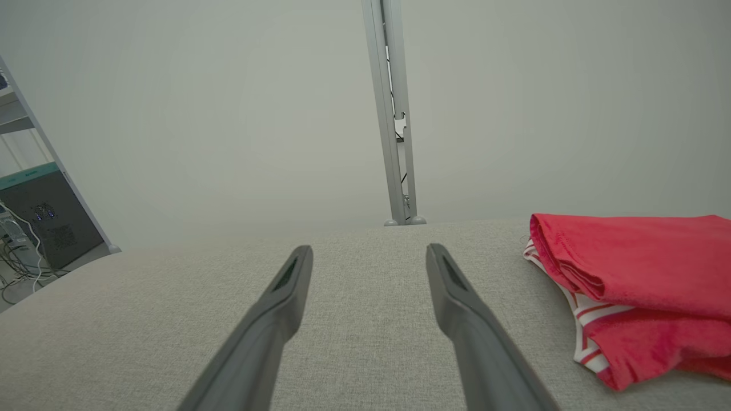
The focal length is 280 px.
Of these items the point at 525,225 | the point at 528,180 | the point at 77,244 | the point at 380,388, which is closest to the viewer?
the point at 380,388

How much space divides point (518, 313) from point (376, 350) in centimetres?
12.9

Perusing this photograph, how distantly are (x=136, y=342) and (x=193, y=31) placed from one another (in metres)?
0.654

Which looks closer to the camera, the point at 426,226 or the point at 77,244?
the point at 426,226

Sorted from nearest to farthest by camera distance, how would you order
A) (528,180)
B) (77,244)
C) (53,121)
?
(528,180) → (53,121) → (77,244)

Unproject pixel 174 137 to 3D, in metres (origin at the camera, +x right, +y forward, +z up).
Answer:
(-0.501, 0.731, 0.243)

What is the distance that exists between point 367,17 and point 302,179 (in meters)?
0.388

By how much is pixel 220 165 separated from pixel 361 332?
2.253 feet

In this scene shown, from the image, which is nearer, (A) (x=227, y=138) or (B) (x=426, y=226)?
(B) (x=426, y=226)

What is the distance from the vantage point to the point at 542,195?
669mm

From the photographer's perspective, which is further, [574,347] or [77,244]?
[77,244]

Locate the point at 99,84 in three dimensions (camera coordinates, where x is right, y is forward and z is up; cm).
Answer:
(-67.5, 68.4, 36.9)

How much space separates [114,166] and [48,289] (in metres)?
0.456

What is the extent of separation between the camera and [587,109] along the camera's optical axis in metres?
0.568

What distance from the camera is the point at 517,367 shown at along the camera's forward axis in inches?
2.44

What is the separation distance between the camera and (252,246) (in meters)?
0.465

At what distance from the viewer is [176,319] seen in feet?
1.033

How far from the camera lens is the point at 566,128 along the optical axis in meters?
0.592

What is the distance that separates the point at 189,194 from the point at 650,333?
0.955 m

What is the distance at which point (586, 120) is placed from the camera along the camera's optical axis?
1.897 feet

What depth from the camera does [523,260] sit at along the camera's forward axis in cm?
31.2

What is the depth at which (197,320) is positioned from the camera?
1.002 ft

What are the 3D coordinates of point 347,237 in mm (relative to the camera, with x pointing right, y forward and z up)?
(-28, 443, -13)
